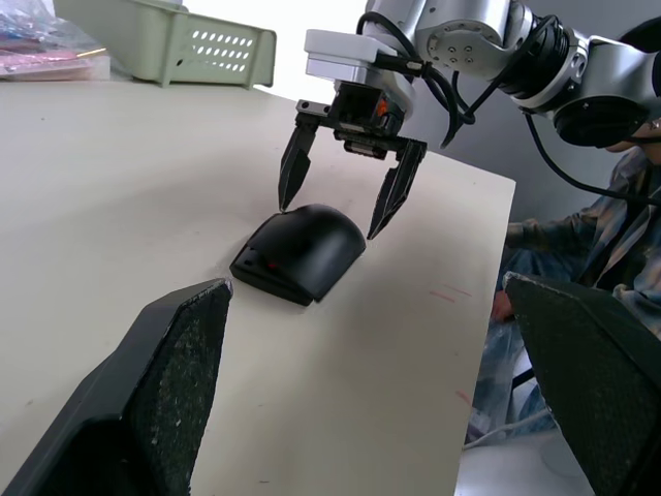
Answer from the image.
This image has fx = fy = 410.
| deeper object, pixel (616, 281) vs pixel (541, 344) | pixel (616, 281) |
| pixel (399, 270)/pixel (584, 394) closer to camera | pixel (584, 394) |
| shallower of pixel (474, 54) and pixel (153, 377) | pixel (153, 377) |
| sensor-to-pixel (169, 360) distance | 6.6 cm |
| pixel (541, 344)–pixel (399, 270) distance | 22.6 cm |
